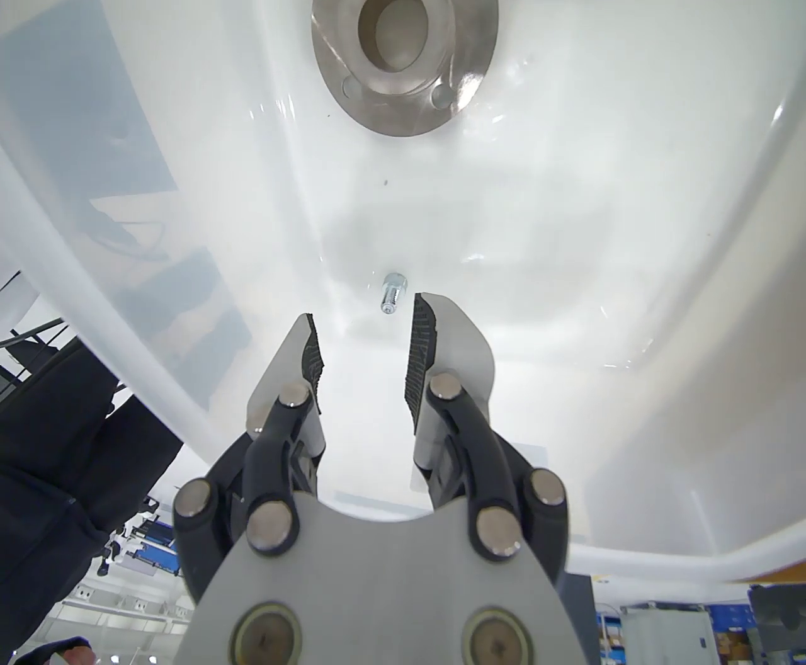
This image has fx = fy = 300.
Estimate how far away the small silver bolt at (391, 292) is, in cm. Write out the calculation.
Real size ≈ 2.2 cm
Opposite edges: (385, 313), (398, 273)
Apparent size = √((398 − 385)² + (313 − 273)²) = 42 px
Depth = focal length × real size / apparent size = 300 × 2.2 / 42 = 15.7 cm
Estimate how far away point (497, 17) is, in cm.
8.5
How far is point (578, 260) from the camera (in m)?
0.132
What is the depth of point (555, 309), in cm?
15.2
